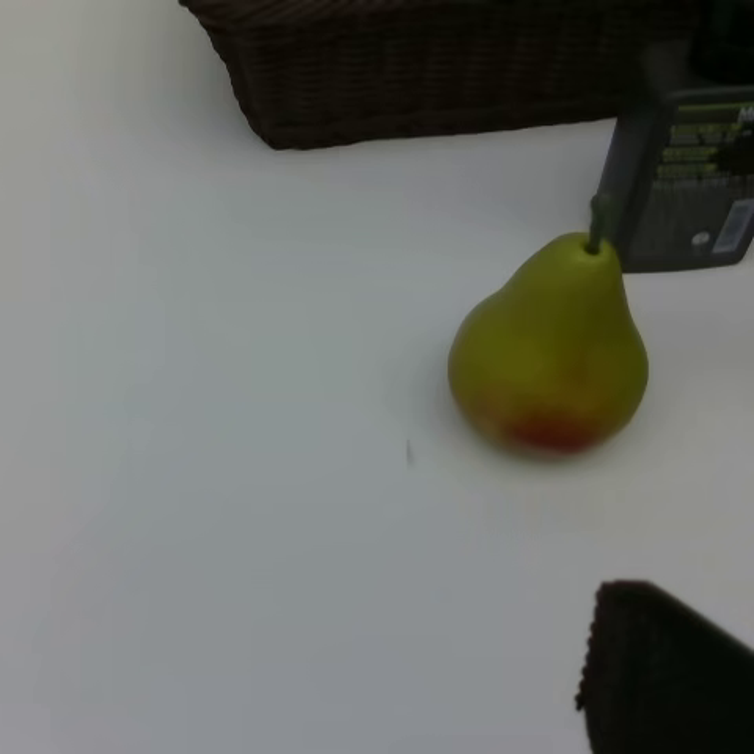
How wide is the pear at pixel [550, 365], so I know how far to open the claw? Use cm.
7.0 cm or so.
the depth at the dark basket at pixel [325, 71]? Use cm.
I'd estimate 45.3 cm.
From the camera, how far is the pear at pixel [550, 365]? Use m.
0.329 m.
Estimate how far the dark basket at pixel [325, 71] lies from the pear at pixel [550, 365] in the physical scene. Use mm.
I'd say 199 mm.
